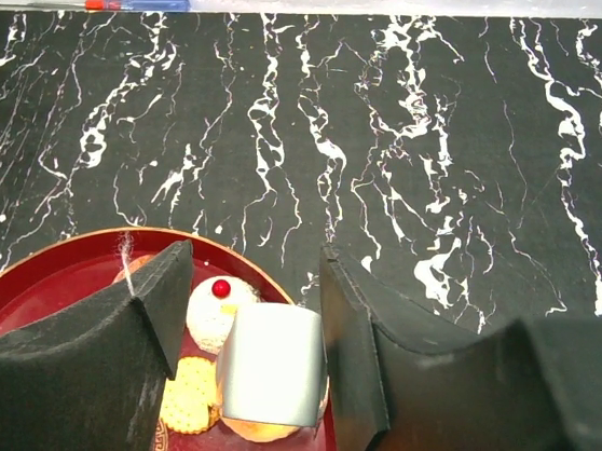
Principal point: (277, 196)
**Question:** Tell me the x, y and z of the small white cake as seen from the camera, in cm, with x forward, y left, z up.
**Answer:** (32.1, 4.1, -7.0)

